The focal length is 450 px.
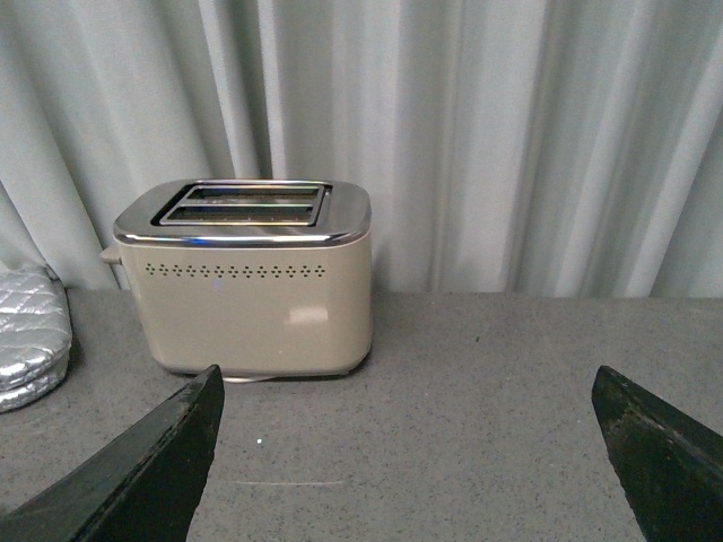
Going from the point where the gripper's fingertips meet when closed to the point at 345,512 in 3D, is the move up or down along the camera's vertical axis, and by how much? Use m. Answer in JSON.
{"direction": "down", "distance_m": 0.173}

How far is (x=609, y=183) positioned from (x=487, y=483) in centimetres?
41.5

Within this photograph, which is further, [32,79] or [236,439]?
[32,79]

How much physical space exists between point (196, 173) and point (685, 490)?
0.60 m

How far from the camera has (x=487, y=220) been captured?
0.62 m

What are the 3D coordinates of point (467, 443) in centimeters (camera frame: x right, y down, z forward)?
(10.0, 15.9, 42.9)

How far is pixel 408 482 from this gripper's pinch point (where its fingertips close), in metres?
0.34

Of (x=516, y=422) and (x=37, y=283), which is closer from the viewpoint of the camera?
(x=516, y=422)

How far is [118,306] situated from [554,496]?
1.935ft

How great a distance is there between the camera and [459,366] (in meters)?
0.52

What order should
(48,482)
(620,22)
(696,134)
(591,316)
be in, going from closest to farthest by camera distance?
(48,482) < (620,22) < (696,134) < (591,316)

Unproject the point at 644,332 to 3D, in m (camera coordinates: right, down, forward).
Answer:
(0.365, 0.072, 0.576)

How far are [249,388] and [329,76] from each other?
388 mm

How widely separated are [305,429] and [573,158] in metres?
0.48

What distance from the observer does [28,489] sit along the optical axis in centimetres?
39.2

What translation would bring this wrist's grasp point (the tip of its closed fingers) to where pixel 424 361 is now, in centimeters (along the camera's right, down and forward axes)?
(6.5, 7.8, 43.0)

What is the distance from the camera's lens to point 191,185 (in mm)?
514

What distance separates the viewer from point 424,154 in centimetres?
58.9

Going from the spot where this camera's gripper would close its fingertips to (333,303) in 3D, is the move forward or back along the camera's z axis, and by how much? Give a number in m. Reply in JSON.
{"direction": "forward", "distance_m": 0.341}

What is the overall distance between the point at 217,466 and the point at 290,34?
1.531ft

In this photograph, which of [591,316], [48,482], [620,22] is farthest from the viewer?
[591,316]

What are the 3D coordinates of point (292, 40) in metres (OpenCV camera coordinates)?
(-0.081, -0.274, 0.518)

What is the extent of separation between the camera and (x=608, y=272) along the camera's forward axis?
672 mm

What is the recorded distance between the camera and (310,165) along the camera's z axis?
61.0 centimetres

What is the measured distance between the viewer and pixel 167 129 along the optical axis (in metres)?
0.55

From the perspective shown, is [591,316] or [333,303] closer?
[333,303]

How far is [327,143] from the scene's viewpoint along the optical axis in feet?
1.99
